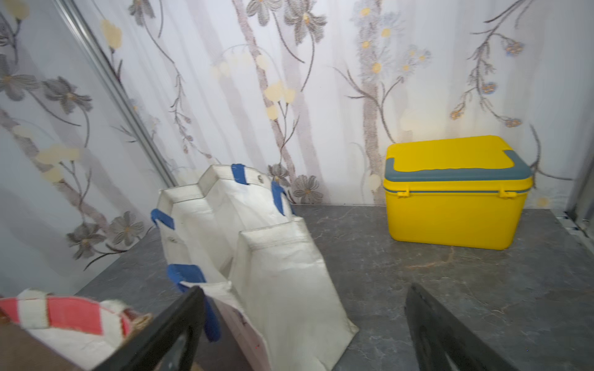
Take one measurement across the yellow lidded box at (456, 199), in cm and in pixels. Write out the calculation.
Actual size ≈ 20.1 cm
Opposite edges: (452, 245), (462, 138)
Size in the image = √((462 − 452)² + (245 − 138)²) = 107 px
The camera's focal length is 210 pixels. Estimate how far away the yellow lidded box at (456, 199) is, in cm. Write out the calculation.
Depth = focal length × actual size / size in the image = 210 × 20.1 / 107 = 39.4 cm
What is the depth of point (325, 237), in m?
0.529
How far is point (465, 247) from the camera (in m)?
0.410
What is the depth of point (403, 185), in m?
0.384
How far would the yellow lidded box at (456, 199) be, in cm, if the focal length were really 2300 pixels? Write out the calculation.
Depth = focal length × actual size / size in the image = 2300 × 20.1 / 107 = 432.1 cm
